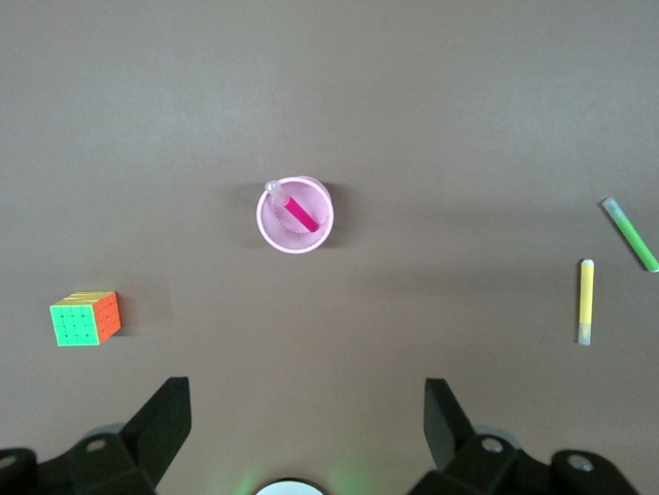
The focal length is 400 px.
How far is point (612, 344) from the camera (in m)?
0.605
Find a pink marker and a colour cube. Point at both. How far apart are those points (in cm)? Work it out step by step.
Pink marker: at (273, 186), depth ~ 44.9 cm
Colour cube: at (85, 317), depth ~ 53.8 cm
Offset in the image plane ~ 31.3 cm
Depth offset = 53.8 - 44.9 = 8.9 cm
Total distance = sqrt(offset in the image plane**2 + depth offset**2) = sqrt(31.3**2 + 8.9**2) = 32.5 cm
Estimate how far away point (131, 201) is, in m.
0.560
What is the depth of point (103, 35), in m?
0.512
